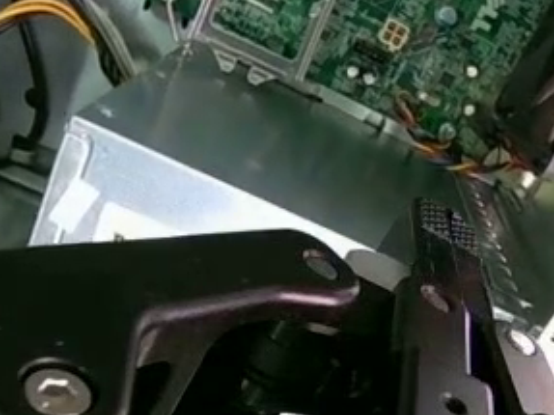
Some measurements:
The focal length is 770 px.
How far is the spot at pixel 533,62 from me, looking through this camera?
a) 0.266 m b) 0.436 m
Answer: a
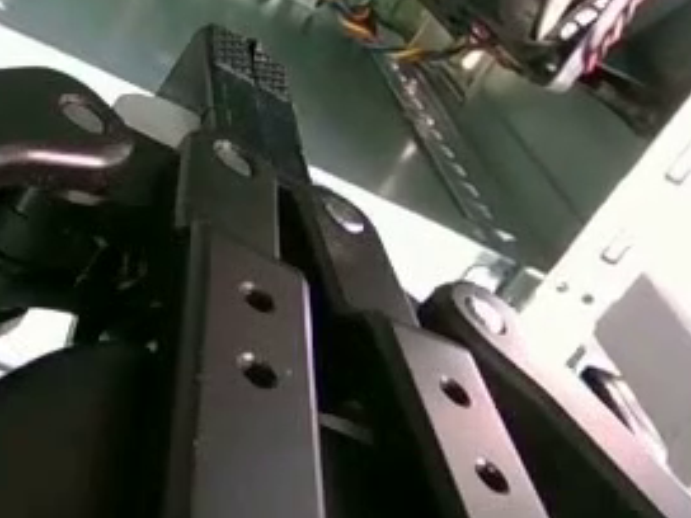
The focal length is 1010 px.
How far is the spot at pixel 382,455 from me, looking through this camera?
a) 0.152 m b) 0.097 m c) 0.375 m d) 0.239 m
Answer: b
